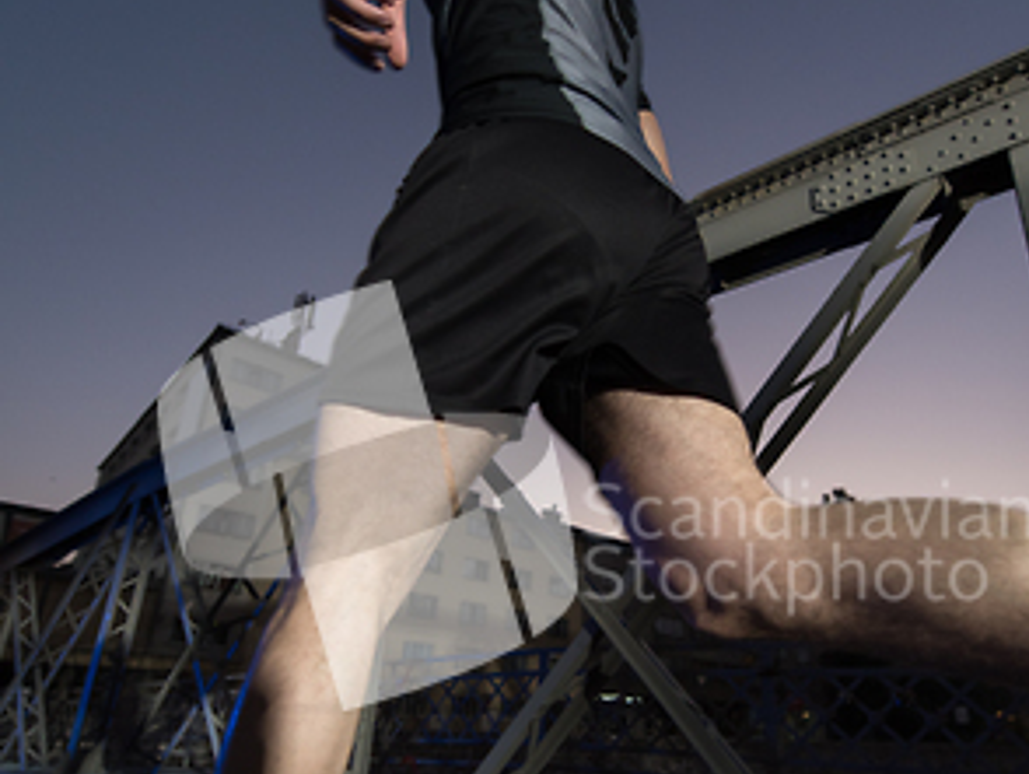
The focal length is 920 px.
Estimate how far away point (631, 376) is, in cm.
103.1
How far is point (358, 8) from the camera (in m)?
0.907
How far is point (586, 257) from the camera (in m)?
0.928
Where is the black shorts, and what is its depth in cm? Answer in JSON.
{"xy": [540, 278], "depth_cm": 90.9}
